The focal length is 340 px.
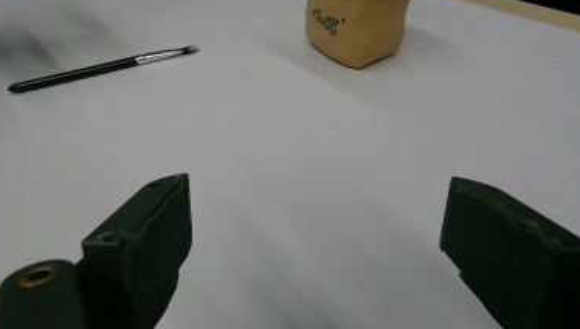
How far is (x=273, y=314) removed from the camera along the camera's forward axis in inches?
5.86

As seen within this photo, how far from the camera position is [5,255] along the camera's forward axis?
17.2 centimetres

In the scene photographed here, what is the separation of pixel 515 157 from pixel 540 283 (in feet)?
0.560

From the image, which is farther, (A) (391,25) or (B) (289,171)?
(A) (391,25)

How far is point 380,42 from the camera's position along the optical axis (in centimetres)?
26.7

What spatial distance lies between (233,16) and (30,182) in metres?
0.248

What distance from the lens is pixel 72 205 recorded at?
193 millimetres

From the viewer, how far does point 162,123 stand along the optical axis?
241 mm

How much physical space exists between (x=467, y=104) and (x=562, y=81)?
85 mm

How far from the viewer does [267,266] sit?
6.47 inches

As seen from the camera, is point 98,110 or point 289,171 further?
point 98,110

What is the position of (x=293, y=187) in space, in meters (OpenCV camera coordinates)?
(0.002, 0.013, 0.197)

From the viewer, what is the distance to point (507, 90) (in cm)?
25.4

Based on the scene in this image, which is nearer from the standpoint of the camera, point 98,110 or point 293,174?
point 293,174

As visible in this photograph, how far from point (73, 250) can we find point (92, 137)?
0.302ft

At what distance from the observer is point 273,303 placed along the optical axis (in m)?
0.152

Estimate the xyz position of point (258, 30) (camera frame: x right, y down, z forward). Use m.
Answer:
(-0.031, -0.132, 0.332)

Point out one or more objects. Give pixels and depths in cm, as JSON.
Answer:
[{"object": "white table", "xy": [304, 214], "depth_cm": 18.4}, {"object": "tan pouch", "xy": [357, 20], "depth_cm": 25.1}]
